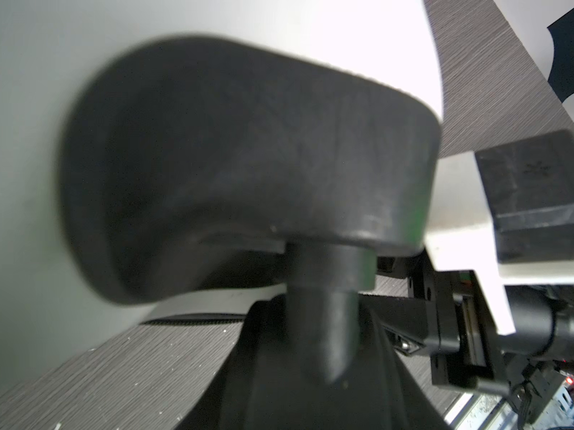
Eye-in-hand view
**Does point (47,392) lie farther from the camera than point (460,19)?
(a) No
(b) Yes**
(a) No

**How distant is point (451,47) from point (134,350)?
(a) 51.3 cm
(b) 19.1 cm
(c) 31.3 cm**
(a) 51.3 cm

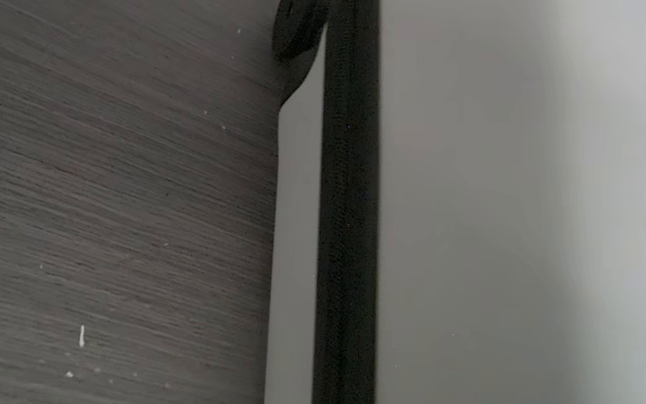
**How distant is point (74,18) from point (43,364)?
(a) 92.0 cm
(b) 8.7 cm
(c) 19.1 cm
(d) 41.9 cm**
(c) 19.1 cm

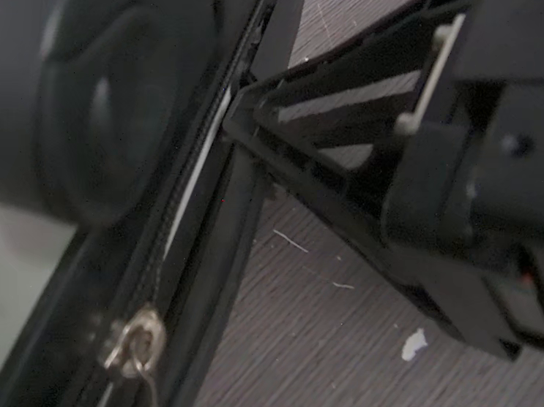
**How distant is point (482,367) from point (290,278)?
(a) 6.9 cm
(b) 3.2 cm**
(a) 6.9 cm

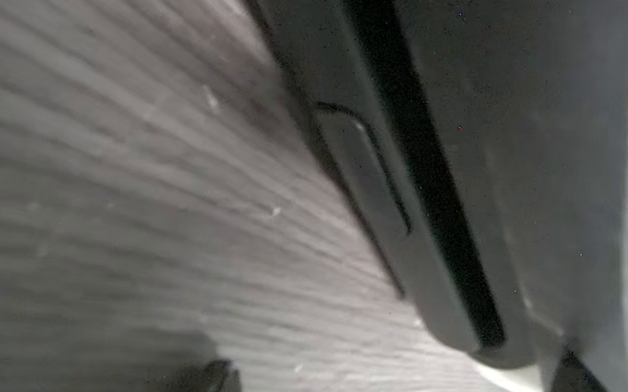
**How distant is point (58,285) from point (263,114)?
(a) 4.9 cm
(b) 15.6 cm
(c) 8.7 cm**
(a) 4.9 cm

